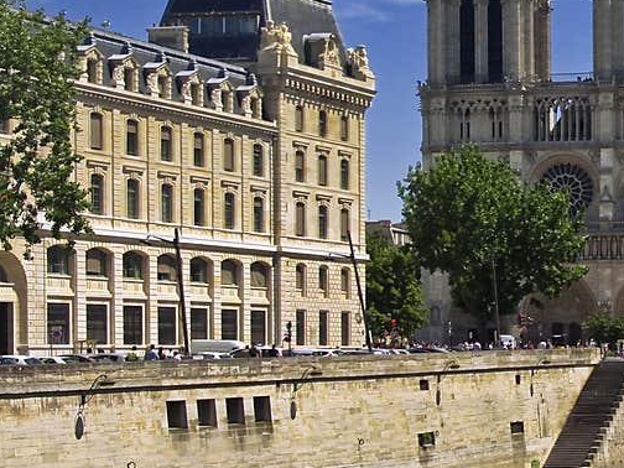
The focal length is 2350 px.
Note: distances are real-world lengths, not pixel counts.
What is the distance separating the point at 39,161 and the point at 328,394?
11481mm

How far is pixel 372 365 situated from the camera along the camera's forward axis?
249 feet

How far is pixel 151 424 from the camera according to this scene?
63.8m

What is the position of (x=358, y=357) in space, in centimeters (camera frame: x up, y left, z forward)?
(-398, -150, 7578)

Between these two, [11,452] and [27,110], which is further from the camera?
[27,110]

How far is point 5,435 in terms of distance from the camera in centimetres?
5800

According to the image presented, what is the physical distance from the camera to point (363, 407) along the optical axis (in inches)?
2947

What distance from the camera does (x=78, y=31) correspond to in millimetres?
74363

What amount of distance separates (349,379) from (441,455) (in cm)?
615

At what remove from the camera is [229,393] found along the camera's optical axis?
67.8 meters

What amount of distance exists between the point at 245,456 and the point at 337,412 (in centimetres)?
645

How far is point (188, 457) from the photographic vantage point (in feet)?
213

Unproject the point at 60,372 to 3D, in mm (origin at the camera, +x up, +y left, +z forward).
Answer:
(-3544, 6468, 60437)

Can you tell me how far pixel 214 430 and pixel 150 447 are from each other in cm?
349

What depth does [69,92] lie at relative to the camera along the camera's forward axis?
73.0m

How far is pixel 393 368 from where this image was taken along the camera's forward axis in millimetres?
77383

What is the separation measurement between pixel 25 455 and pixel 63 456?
5.13 ft

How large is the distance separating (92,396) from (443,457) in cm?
2049

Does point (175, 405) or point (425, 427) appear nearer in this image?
point (175, 405)

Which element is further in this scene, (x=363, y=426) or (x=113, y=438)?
(x=363, y=426)

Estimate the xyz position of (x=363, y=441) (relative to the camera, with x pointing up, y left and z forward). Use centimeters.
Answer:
(-656, -163, 7430)
